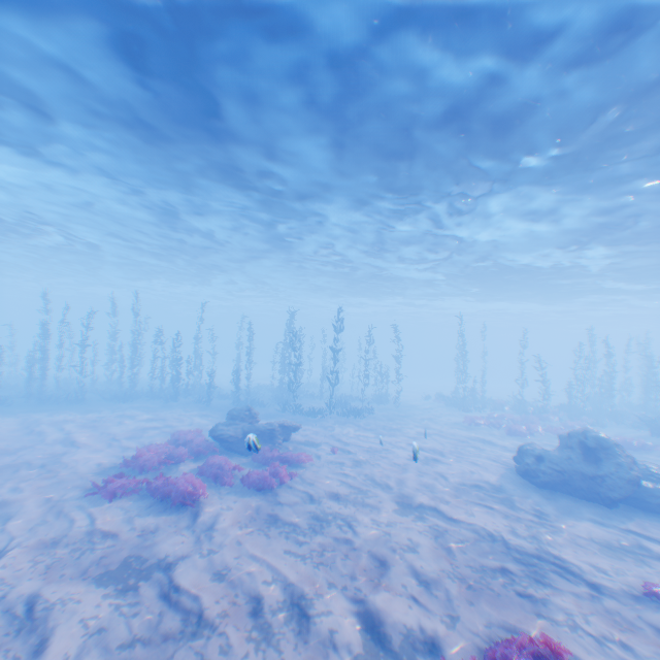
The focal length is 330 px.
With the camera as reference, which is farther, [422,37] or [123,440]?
[123,440]

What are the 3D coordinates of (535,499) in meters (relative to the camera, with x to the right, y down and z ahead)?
(7.18, 5.92, 11.52)

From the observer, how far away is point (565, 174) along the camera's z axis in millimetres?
13922

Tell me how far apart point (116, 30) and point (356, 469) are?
15730mm

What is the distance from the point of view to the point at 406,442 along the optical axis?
17875 millimetres

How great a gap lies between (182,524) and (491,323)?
7902 centimetres

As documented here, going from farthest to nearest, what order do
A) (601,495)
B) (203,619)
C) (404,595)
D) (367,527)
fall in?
(601,495)
(367,527)
(404,595)
(203,619)

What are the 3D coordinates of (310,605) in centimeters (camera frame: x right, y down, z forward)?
(-36, 521, 623)

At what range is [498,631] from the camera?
588 centimetres

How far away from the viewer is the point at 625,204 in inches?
639

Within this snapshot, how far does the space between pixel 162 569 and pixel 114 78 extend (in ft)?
44.1

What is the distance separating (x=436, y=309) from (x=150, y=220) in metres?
47.7

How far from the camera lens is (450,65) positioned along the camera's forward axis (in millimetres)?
8969

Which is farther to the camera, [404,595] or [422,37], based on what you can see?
[422,37]

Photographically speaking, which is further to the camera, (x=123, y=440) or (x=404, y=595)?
(x=123, y=440)

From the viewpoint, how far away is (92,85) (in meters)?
10.4

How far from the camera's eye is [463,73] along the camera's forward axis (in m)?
9.21

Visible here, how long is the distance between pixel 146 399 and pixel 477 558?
26.0 meters

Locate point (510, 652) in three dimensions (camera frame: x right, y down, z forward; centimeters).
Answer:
(267, 476, 488)

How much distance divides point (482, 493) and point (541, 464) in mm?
3113

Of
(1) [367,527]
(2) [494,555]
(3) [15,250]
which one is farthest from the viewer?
(3) [15,250]

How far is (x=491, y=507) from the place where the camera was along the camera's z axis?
35.1 ft

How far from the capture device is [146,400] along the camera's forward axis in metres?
26.0
